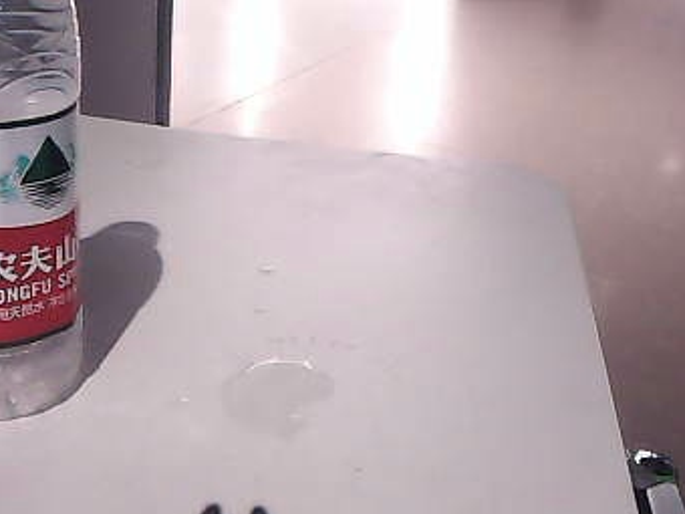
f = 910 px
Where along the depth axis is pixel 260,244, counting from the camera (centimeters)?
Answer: 52.5
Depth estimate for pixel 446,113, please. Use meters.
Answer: 2.876
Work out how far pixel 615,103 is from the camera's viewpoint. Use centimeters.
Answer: 314.1
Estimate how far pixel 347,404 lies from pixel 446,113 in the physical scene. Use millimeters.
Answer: 2549
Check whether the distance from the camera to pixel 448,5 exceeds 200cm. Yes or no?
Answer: Yes
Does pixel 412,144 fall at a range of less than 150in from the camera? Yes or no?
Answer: Yes
